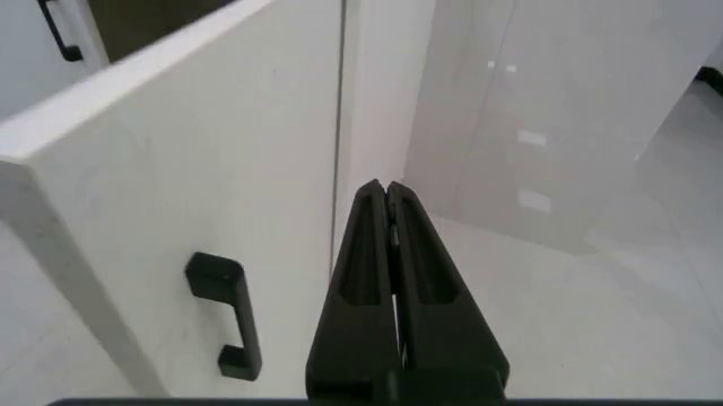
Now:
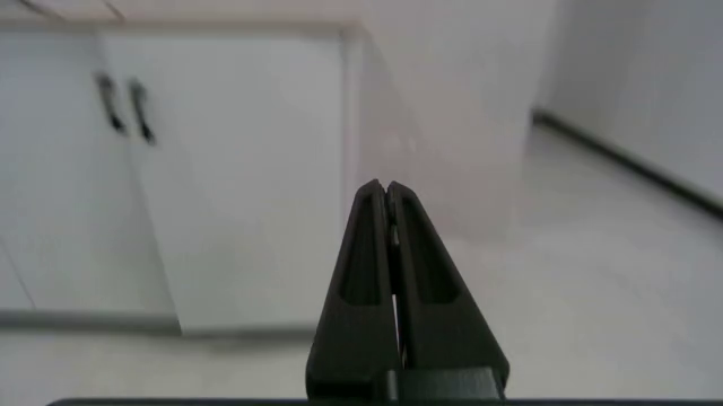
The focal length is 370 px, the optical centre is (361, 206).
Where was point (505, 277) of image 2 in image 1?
[564, 313]
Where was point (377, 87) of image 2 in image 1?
[466, 27]
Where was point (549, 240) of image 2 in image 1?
[649, 278]
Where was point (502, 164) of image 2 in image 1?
[616, 163]
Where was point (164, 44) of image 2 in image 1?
out of view
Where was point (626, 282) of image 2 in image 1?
out of view
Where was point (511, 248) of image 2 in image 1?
[589, 274]
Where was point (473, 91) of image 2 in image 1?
[606, 55]
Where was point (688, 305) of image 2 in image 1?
out of view
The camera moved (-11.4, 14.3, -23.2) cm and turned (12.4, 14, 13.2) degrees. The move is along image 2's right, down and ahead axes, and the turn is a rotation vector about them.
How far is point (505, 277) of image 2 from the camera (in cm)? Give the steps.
Same point in image 1: (564, 313)
Lens distortion: small
Corrected for the turn = (564, 313) rotated by (-12.4, -14, -13.2) degrees = (495, 350)
Parallax in y = 350 − 277 = 73 px
Pixels from centre = 350 − 206 = 144 px
Depth = (focal length × move down − pixels from centre × move ahead) ÷ parallax = (370 × 14.3 − 144 × (-23.2)) ÷ 73 = (5291 − (-3340.8)) ÷ 73 = 8631.8 ÷ 73 = 118.2 cm
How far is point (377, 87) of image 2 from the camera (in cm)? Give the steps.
Same point in image 1: (466, 27)
Lens distortion: small
Corrected for the turn = (466, 27) rotated by (-12.4, -14, -13.2) degrees = (339, 113)
Parallax in x = 339 − 377 = -38 px
Pixels from centre = 339 − 361 = -22 px
Depth = (focal length × move right − pixels from centre × move ahead) ÷ parallax = (370 × (-11.4) − (-22) × (-23.2)) ÷ (-38) = (-4218 − 510.4) ÷ (-38) = -4728.4 ÷ (-38) = 124.4 cm
